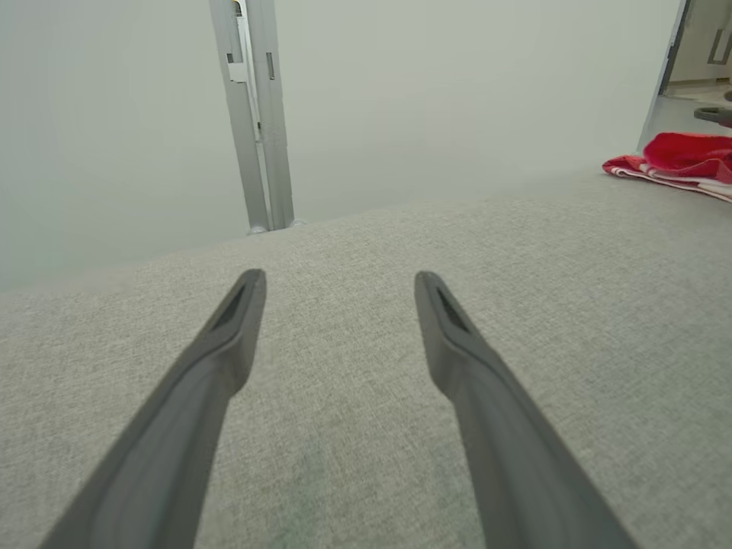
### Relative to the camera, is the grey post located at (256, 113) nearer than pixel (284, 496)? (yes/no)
no

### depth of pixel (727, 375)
Roughly 6.9 in from the viewpoint.

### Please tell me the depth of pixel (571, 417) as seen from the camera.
6.0 in, roughly.

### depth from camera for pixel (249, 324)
I'd say 3.4 in.

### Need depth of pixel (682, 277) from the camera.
Pixel (682, 277) sits about 9.5 in away.

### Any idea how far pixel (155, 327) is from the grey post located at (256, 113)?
Somewhere around 17.4 in.

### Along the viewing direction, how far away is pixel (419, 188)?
Roughly 29.0 in.

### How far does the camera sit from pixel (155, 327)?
Looks like 7.7 in.

